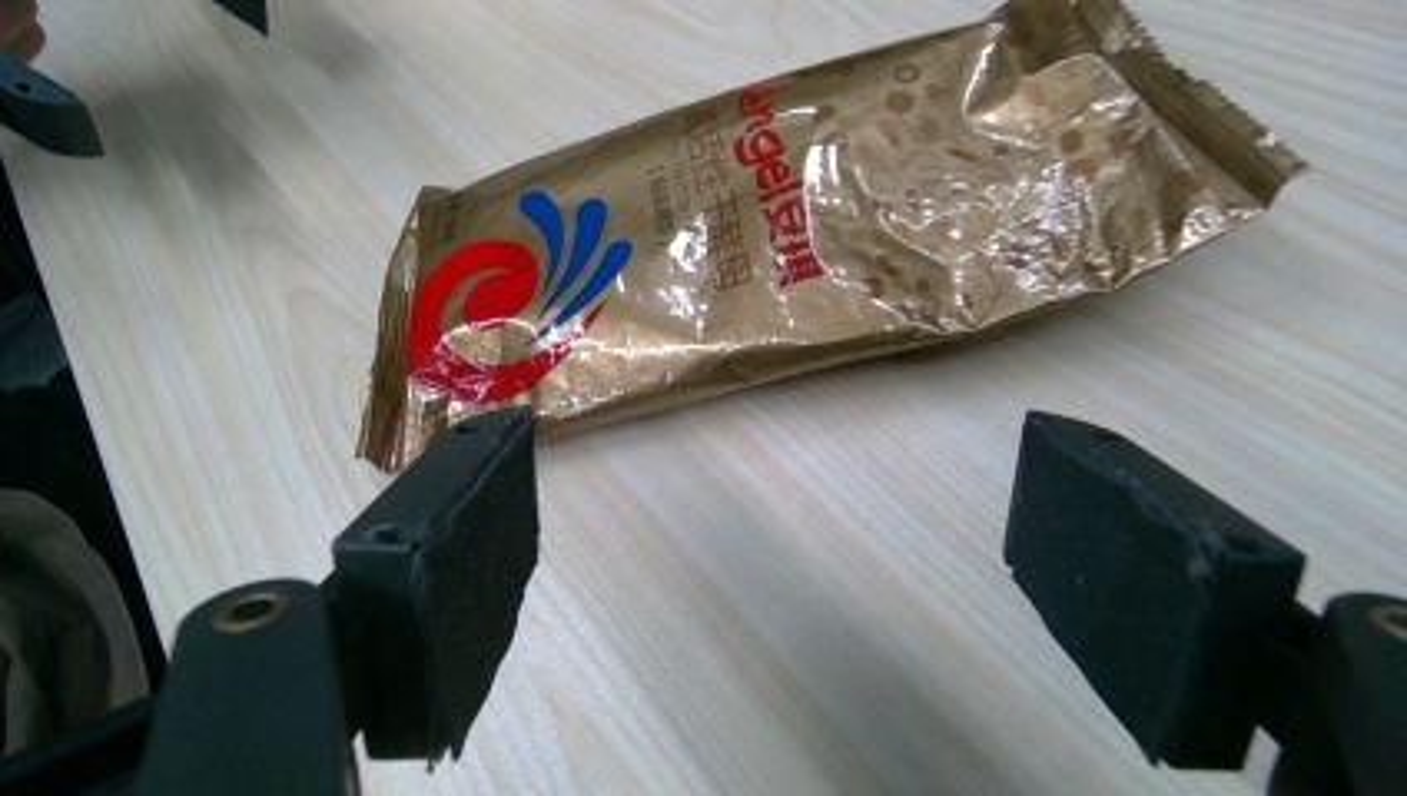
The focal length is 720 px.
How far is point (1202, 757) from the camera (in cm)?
6.8
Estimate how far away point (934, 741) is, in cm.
12.5
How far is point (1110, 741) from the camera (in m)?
0.120
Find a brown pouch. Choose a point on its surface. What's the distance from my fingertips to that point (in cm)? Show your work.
Where the fingertips would meet: pixel (759, 439), depth: about 11.2 cm
Brown pouch: pixel (950, 180), depth: about 15.7 cm
Ahead = object depth - fingertip depth = 15.7 - 11.2 = 4.5 cm
Right of the fingertips: about 4.5 cm
Down from the fingertips: about -5.4 cm
Straight-line distance = sqrt(ahead^2 + right^2 + down^2) = sqrt(4.5^2 + 4.5^2 + (-5.4)^2) = 8.3 cm
